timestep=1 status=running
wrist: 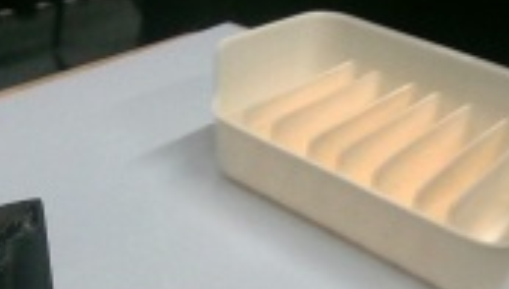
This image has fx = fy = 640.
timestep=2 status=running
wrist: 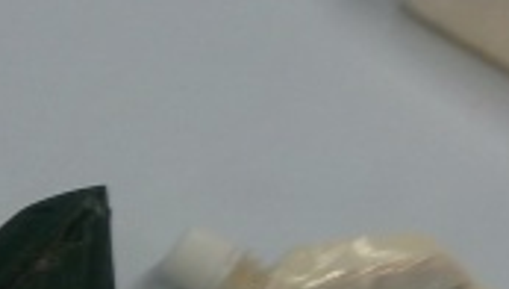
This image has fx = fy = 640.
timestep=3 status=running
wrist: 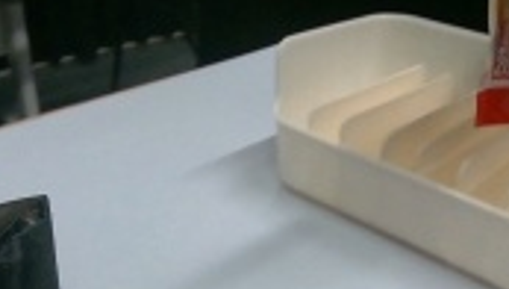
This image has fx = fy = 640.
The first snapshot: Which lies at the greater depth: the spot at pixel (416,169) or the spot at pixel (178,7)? I'd go with the spot at pixel (178,7).
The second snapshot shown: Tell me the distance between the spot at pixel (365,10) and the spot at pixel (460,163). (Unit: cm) Roughly 10.5 cm in a straight line.
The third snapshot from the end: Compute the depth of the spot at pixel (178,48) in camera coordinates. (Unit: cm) About 67.3 cm from the camera.
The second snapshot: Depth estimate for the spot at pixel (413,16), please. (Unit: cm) Roughly 31.3 cm.
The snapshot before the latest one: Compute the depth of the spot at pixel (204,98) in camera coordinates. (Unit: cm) 25.3 cm, roughly.
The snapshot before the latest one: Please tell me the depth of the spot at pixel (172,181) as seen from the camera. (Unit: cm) 22.0 cm, roughly.
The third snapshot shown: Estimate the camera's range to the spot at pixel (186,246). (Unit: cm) Somewhere near 36.2 cm.
